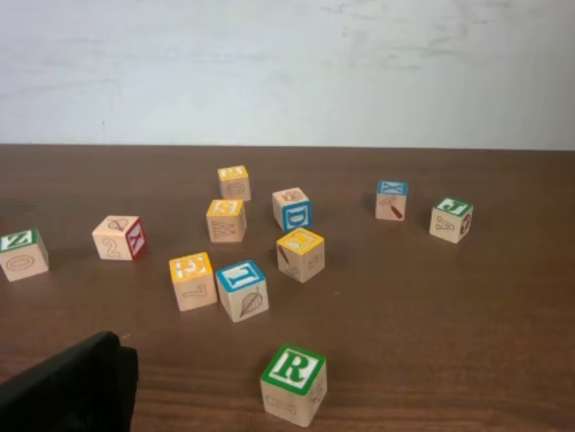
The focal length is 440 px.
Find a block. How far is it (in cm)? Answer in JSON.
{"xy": [295, 373], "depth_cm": 25.7}
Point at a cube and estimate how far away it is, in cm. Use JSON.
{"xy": [298, 246], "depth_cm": 36.6}
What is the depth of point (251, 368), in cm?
29.6
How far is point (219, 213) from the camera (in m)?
0.41
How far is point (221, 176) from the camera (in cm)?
47.6
